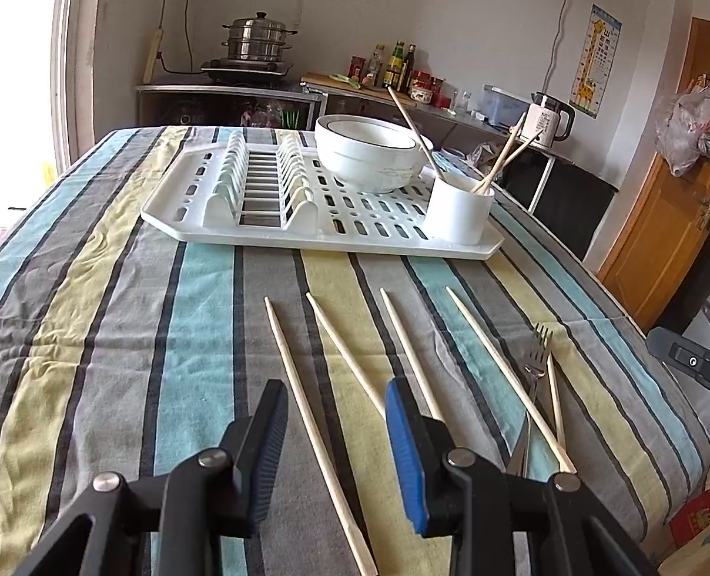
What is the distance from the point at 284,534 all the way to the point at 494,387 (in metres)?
0.17

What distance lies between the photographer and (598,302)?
1.280ft

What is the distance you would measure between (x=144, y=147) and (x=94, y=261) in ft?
1.07

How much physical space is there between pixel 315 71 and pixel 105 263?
1.60 m

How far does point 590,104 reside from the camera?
1573 millimetres

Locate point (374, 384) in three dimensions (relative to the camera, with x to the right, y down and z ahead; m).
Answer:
(0.012, 0.061, 0.222)

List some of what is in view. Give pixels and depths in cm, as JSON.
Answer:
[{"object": "white utensil cup", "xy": [457, 215], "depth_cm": 36.2}, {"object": "white drying rack", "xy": [199, 226], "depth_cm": 30.1}, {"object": "striped tablecloth", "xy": [104, 303], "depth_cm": 21.8}]

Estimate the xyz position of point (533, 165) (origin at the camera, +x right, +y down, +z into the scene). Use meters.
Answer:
(0.907, -0.620, 1.597)

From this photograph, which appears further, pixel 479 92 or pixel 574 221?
pixel 574 221

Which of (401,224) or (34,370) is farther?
(401,224)

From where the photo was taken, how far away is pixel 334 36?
4.590 ft

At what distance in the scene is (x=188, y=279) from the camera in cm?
25.8

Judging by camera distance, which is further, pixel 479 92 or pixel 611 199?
pixel 611 199

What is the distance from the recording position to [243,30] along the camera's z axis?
1.11 m

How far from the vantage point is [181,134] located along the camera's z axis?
0.54m

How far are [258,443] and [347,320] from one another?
17.9 centimetres

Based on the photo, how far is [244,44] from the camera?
1.14 meters

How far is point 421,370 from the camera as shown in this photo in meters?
0.23
